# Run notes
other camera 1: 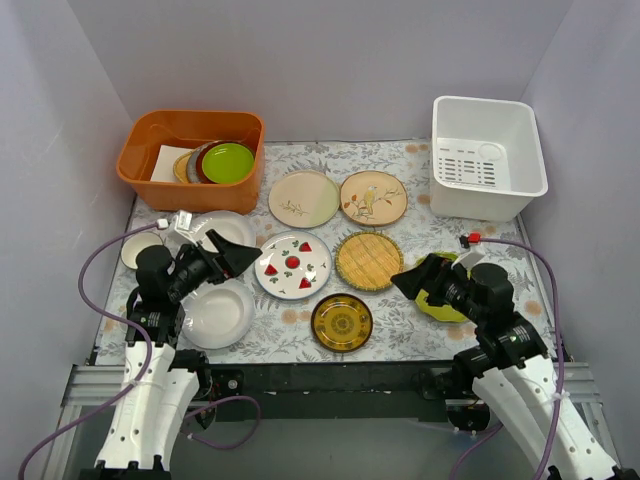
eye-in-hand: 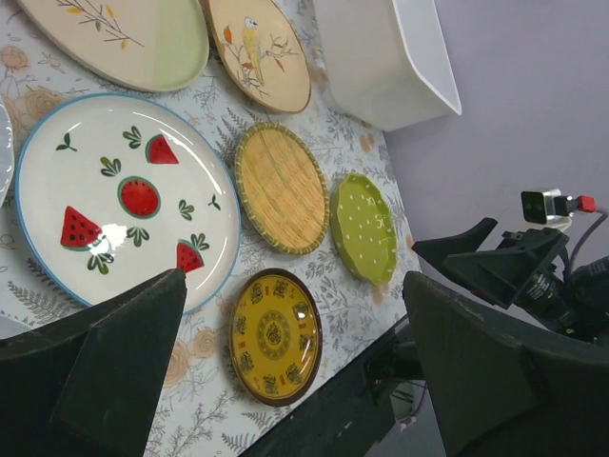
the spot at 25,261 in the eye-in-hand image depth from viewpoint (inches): 10.4
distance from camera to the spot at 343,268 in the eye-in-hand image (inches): 23.0
